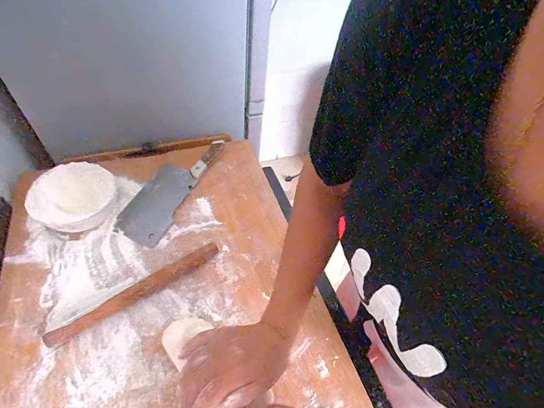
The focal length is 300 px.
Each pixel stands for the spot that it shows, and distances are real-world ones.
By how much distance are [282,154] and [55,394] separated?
5.975 ft

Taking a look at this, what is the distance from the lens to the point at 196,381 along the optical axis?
364 millimetres

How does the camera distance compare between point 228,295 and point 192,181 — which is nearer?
point 228,295

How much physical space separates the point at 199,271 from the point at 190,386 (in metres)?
0.21

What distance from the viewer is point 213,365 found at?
369 mm

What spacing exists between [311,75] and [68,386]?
1764mm

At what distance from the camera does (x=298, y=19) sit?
4.485 feet

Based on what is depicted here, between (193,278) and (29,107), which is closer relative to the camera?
(193,278)

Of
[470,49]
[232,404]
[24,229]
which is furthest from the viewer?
[24,229]

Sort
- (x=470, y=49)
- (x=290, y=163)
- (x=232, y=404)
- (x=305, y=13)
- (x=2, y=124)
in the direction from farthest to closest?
1. (x=290, y=163)
2. (x=305, y=13)
3. (x=2, y=124)
4. (x=232, y=404)
5. (x=470, y=49)

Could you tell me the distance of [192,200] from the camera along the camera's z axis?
646mm

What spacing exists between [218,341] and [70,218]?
1.109 feet

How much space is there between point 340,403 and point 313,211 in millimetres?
284

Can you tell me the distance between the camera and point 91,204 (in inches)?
22.31

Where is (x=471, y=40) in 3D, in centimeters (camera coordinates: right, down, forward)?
(14.7, -12.1, 22.3)

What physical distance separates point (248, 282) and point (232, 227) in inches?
4.93

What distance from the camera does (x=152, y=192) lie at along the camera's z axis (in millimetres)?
656

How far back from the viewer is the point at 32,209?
515 mm

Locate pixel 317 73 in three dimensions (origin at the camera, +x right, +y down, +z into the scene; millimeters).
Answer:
(273, -786, 1815)

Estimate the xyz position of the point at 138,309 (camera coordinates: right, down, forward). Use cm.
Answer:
(-21.6, 17.2, 49.0)

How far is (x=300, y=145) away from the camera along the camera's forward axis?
2143 millimetres

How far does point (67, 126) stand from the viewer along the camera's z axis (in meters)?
0.73

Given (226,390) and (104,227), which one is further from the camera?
(104,227)
